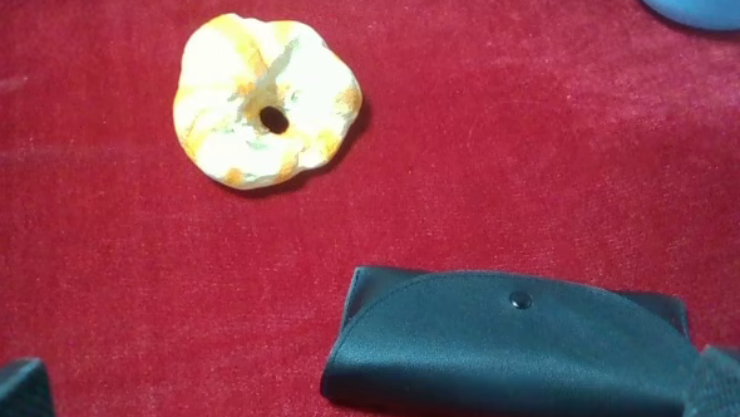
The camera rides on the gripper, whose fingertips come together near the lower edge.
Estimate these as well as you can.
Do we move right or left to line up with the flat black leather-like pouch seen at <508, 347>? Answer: Right.
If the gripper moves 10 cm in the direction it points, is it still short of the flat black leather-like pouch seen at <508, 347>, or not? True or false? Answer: True.
